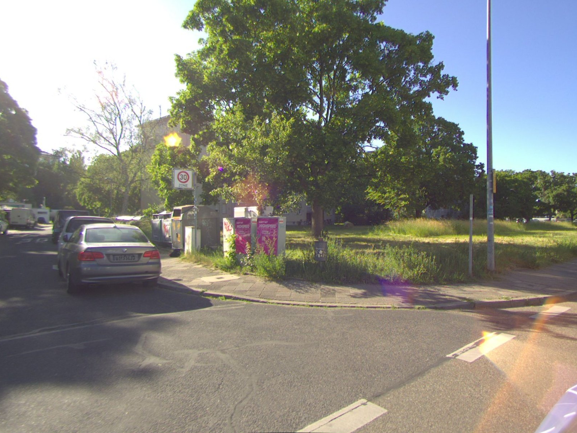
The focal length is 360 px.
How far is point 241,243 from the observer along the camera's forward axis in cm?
997

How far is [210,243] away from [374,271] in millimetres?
8042

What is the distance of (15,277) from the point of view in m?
9.09

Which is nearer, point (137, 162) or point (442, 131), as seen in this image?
point (137, 162)

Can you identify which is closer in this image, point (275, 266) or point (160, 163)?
point (275, 266)

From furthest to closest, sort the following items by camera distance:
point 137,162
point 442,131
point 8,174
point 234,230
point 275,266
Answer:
point 442,131, point 137,162, point 8,174, point 234,230, point 275,266

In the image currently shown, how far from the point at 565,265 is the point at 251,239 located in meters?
9.76

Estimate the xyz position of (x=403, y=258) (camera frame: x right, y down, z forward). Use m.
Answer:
(2.94, 1.05, 9.14)

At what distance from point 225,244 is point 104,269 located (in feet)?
13.9

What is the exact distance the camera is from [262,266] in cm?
857

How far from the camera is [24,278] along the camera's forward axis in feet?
29.1

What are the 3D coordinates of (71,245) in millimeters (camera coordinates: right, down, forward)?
(-4704, 609, 7814)

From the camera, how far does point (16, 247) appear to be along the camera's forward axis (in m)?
18.1

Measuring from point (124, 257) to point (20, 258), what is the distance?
8.94m

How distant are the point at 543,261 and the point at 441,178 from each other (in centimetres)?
3679

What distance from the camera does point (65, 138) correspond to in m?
32.1

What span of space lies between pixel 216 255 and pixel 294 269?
3723 millimetres

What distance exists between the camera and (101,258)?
22.7 feet

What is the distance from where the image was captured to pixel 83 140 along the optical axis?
32778mm

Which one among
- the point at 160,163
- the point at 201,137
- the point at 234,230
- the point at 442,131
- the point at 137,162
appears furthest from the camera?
the point at 442,131

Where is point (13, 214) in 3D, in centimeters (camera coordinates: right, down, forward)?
(-3402, -20, 4470)

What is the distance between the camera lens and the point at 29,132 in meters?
34.5

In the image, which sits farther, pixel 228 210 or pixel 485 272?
pixel 228 210
